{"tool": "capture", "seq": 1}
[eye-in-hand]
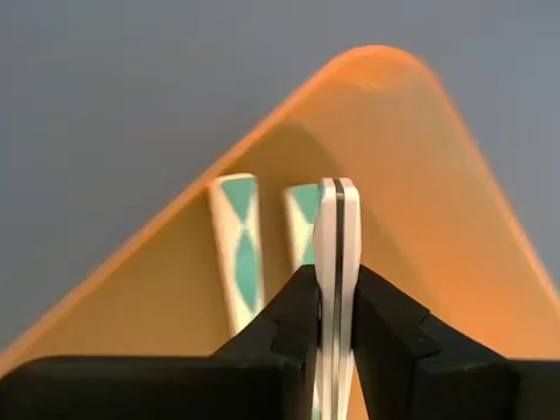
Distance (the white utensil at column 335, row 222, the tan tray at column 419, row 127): 10.3 centimeters.
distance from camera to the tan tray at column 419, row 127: 16.7 centimeters.
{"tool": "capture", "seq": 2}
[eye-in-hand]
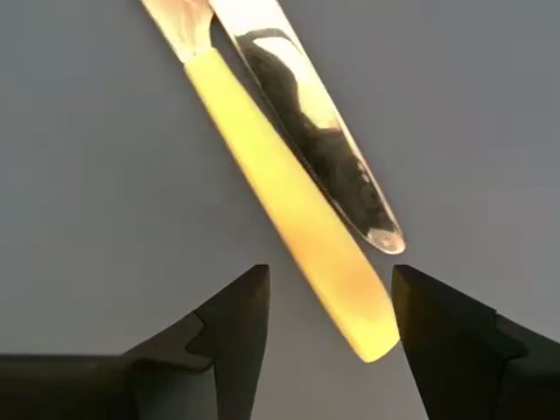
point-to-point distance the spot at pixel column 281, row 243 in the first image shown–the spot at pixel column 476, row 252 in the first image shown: 10.7 centimeters.
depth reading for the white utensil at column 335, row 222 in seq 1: 8.6 centimeters.
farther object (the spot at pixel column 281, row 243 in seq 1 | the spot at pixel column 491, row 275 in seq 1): The spot at pixel column 491, row 275 in seq 1.
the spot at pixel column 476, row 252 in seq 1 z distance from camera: 19.0 centimeters.
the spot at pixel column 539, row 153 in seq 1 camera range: 19.2 centimeters.
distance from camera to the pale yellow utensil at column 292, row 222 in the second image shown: 11.5 centimeters.
